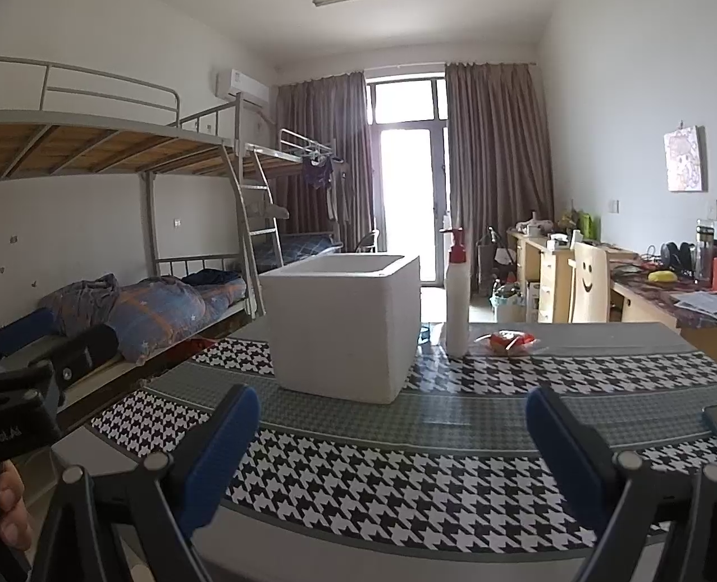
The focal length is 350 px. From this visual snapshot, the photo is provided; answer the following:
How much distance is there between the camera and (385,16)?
2.603m

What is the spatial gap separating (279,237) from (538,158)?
9.857 ft

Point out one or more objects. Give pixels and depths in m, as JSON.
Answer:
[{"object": "desk", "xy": [447, 471], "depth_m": 0.259}, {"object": "pump bottle", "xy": [457, 303], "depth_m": 0.471}, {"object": "white foam box", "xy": [343, 325], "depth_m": 0.369}]

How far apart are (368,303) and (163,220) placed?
8.867 ft

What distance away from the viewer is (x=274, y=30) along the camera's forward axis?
273.8 cm

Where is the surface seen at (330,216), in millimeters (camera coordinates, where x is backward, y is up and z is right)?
(-3505, 763, -290)

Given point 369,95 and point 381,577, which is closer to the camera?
point 381,577

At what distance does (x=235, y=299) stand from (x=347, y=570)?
76.97 inches

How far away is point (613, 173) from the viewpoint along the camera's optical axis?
65.06 inches

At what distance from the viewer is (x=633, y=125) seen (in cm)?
128.1

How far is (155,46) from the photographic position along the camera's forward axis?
1.924m

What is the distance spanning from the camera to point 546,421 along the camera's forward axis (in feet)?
0.277

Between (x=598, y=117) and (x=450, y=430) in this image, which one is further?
(x=598, y=117)

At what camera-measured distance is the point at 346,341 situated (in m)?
0.373

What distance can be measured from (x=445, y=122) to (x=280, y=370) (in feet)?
12.372

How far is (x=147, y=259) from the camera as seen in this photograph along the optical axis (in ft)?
7.535

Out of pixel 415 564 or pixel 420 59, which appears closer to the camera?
pixel 415 564

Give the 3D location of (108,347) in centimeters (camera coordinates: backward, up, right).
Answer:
(-13.6, -2.7, -12.5)
